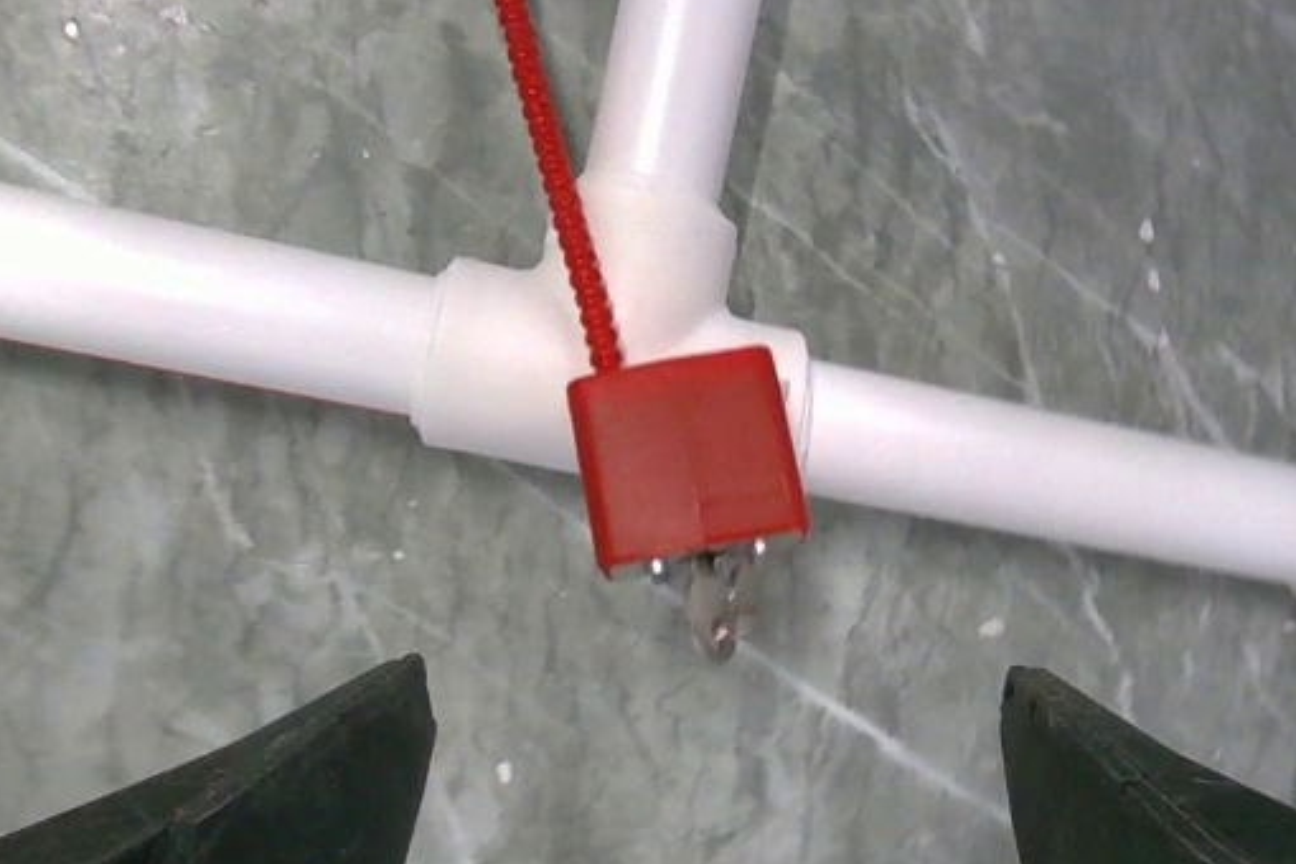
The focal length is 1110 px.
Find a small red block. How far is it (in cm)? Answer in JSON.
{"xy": [682, 430], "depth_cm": 17.0}
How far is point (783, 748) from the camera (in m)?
0.235
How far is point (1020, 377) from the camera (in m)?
0.238
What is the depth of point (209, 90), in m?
0.201
